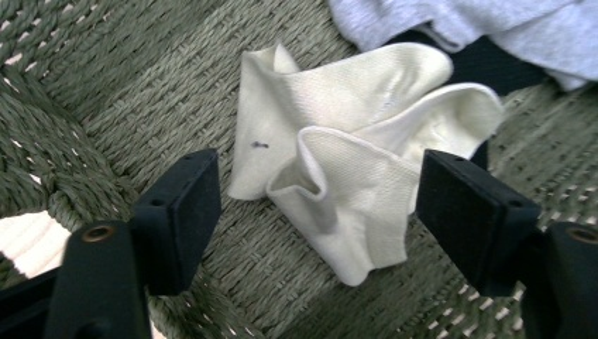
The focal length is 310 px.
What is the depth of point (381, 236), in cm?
14.9
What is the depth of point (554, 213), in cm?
16.6
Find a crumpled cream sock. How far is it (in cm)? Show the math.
Position in the image: (353, 175)
Opposite edges: (284, 213), (405, 43)
Size in pixels = √((405 - 284)² + (213 - 43)²) = 209 px
Real size ≈ 8.7 cm
Depth = focal length · real size / size in pixels = 310 · 8.7 / 209 = 12.9 cm
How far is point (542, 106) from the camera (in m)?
0.18
